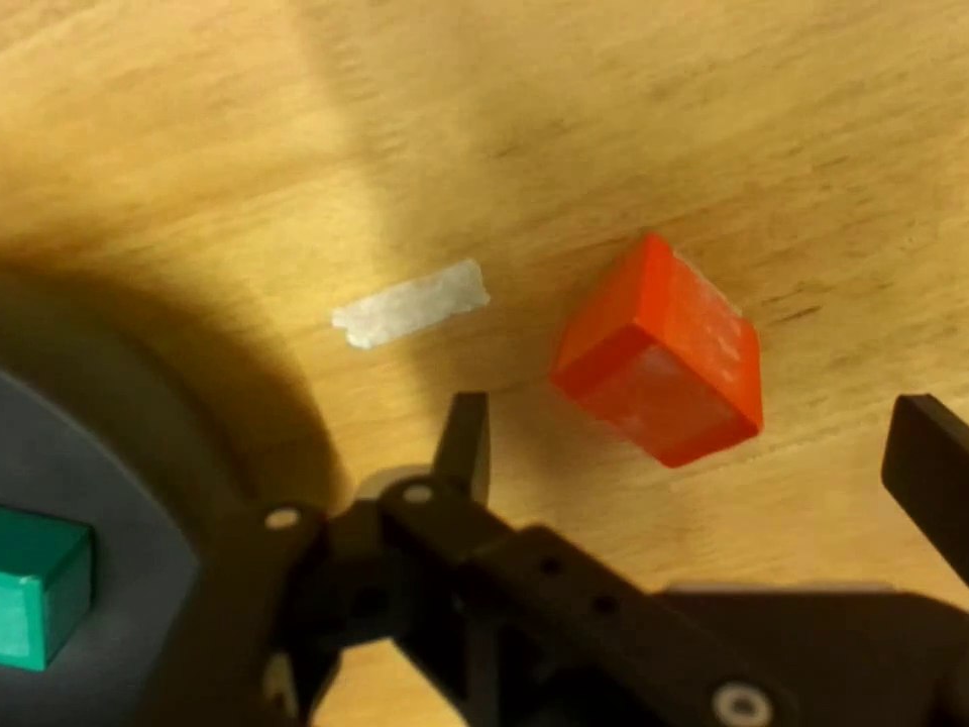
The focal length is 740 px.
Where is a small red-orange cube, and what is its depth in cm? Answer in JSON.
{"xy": [661, 365], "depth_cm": 15.0}
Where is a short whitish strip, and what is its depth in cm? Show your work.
Location: (411, 302)
Edge pixels: (343, 332), (482, 279)
Span in the image = sqrt((482 - 343)^2 + (332 - 279)^2) = 149 px
Actual span ≈ 4.0 cm
Depth = focal length * actual span / span in the image = 740 * 4.0 / 149 = 19.9 cm
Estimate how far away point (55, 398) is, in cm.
13.8
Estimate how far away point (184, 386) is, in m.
0.187
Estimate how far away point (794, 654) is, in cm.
8.5
